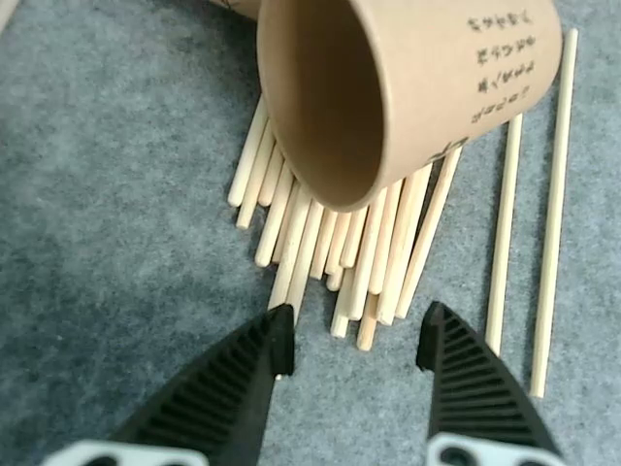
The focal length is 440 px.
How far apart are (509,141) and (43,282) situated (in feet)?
0.67

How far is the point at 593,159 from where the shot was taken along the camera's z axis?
22.7 centimetres

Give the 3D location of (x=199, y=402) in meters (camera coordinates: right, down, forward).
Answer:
(-0.024, 0.034, 0.089)

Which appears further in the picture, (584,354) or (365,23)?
(584,354)

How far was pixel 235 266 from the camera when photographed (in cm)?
16.4

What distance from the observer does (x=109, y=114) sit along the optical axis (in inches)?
6.74

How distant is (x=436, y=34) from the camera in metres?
0.12

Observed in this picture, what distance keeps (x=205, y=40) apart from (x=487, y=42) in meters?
0.12

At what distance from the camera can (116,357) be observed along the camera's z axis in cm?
14.5

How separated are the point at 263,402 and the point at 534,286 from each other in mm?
139

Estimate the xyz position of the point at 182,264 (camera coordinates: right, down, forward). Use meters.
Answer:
(-0.050, 0.011, 0.160)

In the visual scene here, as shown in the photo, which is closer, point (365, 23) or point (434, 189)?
point (365, 23)

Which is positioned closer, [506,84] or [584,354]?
[506,84]

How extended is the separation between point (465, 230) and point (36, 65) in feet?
0.61

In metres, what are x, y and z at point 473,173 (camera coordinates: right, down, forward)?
(0.072, -0.028, 0.205)

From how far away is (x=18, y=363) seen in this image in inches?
5.42

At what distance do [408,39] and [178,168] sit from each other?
100 mm

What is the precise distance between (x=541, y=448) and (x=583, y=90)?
22.6cm

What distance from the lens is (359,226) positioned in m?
0.17

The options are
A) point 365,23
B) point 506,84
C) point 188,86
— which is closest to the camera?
point 365,23

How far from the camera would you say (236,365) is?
0.10 m

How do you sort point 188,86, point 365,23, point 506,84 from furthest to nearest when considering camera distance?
point 188,86 > point 506,84 > point 365,23

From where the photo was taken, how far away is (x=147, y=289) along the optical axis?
0.505ft
